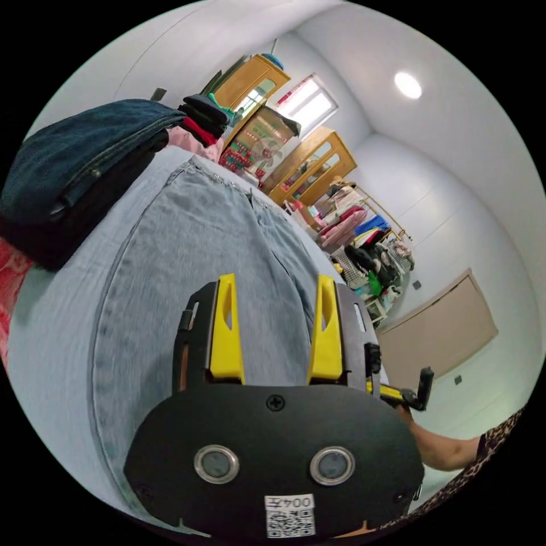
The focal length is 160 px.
| sensor-to-point (375, 175) distance | 2.38 m |
| depth at point (323, 157) | 2.50 m |
| nearer the camera, point (358, 199) or point (416, 254) | Point (416, 254) |
| depth of point (381, 168) | 2.28 m |
| point (253, 135) z-depth | 1.80 m |
| distance from camera to point (351, 206) | 2.03 m |
